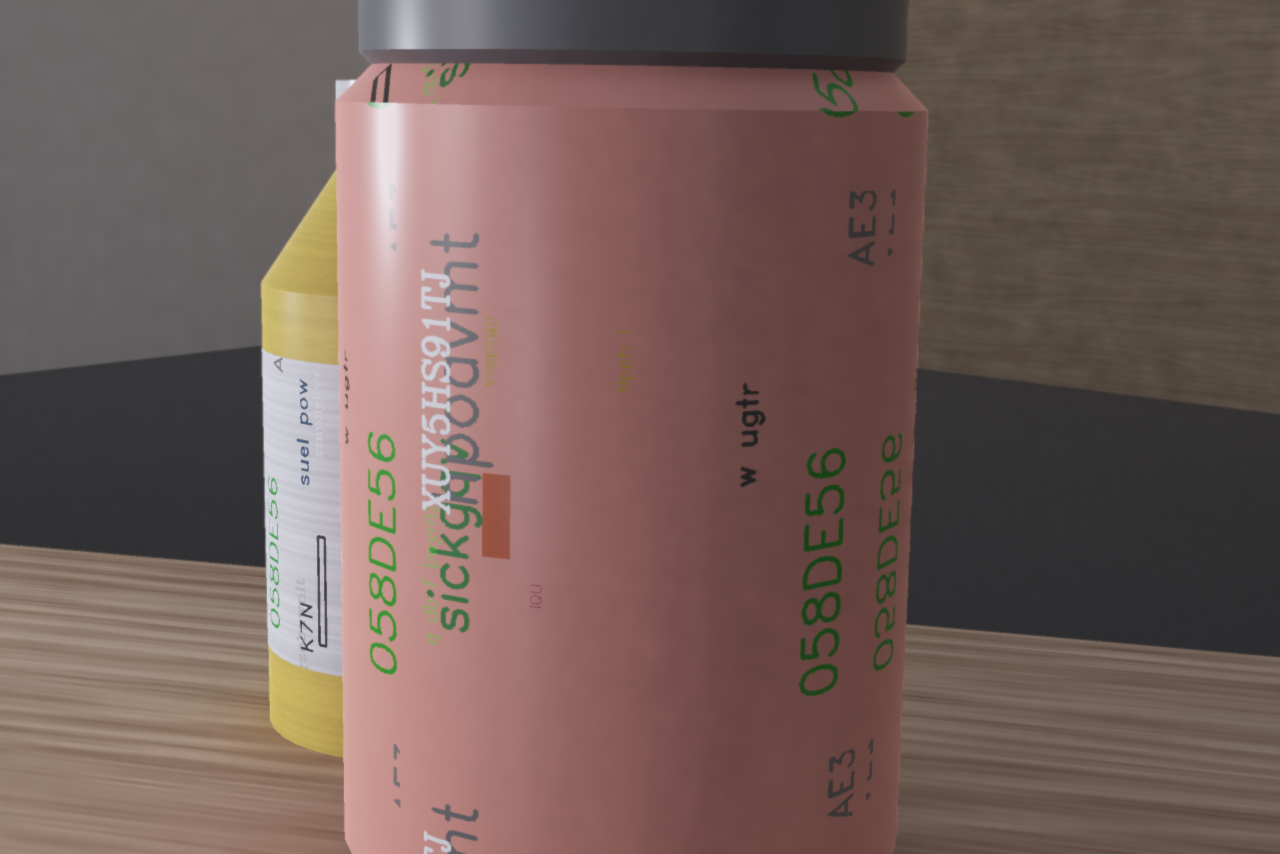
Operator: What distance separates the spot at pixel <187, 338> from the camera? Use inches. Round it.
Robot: 140 in
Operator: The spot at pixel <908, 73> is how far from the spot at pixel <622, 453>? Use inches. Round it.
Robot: 131 in
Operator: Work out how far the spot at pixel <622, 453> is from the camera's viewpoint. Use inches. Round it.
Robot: 9 in
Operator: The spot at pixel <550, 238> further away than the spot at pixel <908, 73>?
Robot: no
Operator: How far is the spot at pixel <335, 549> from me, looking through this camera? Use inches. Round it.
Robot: 13 in
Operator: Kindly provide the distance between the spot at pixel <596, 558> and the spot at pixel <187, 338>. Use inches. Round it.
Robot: 135 in
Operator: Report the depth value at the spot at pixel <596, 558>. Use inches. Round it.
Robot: 9 in
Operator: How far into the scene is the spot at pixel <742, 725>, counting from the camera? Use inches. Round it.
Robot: 10 in
